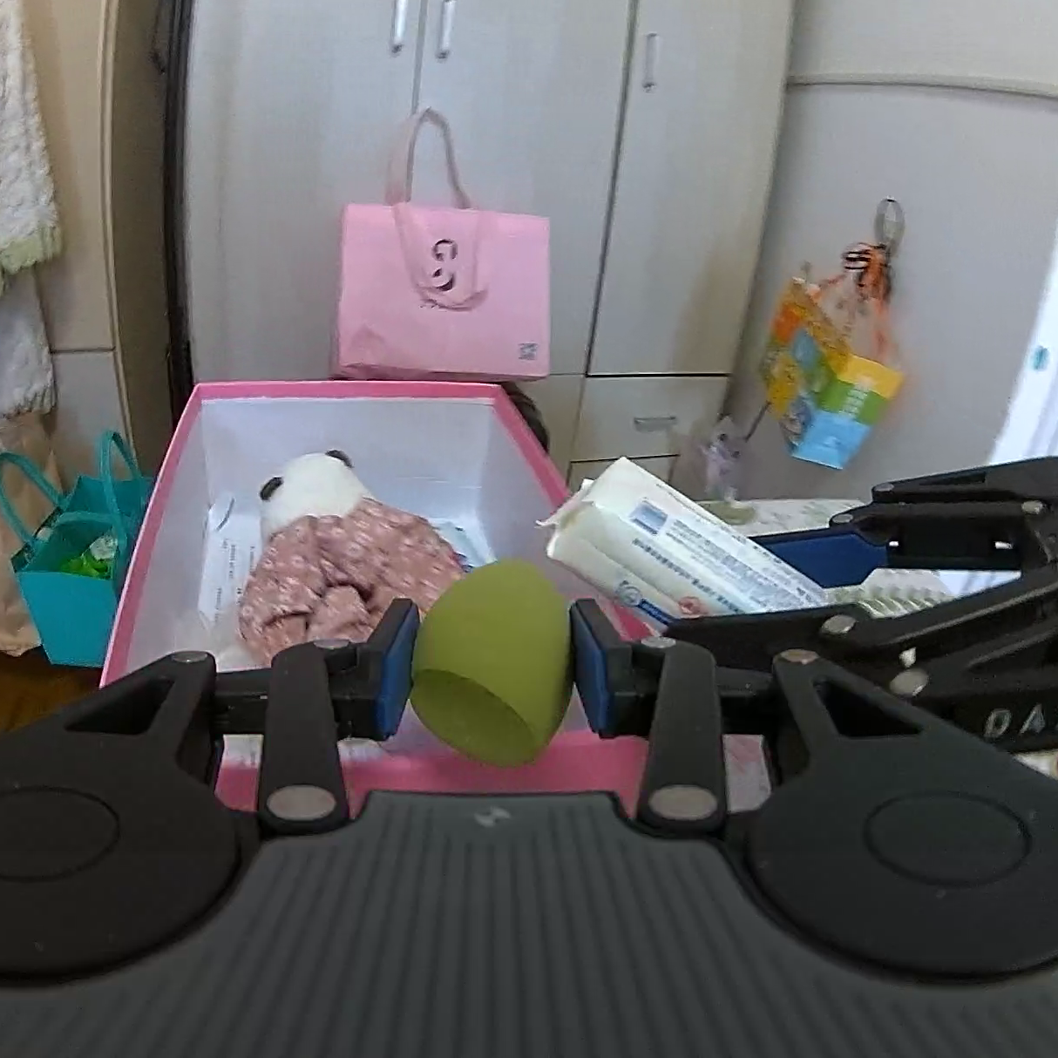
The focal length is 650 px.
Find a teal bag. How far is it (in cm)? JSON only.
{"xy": [71, 607], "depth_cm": 77.9}
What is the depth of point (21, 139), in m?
0.700
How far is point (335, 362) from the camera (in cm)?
93.0
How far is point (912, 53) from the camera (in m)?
0.715
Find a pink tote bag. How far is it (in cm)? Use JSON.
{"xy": [444, 293], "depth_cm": 93.5}
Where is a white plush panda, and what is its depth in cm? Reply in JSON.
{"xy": [317, 481], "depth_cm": 35.2}
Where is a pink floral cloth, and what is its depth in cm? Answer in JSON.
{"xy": [328, 576], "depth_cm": 28.6}
